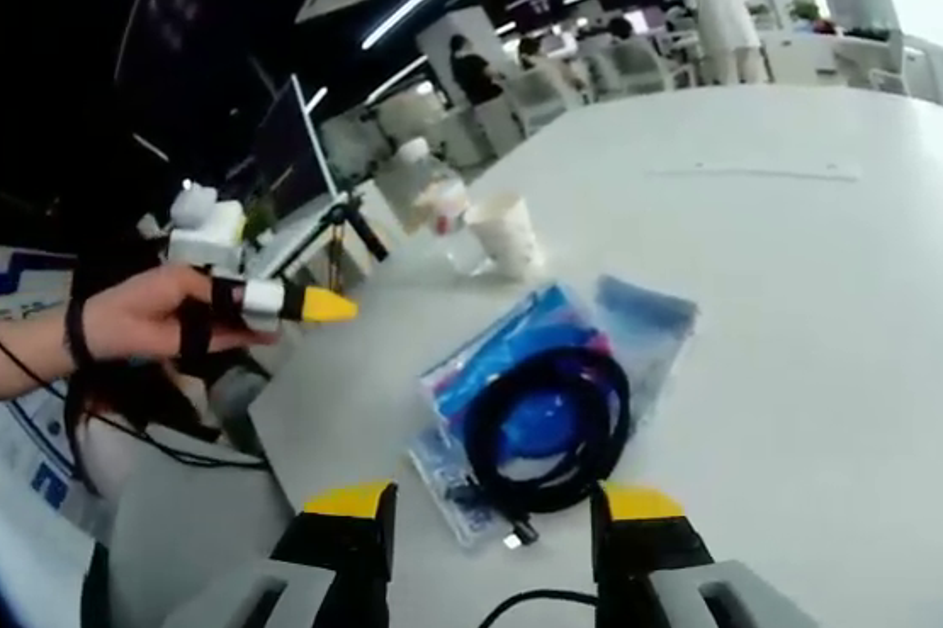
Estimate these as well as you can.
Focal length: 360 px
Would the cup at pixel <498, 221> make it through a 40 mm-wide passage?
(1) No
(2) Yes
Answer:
1
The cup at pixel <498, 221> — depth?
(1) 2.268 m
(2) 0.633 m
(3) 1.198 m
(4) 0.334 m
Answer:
4
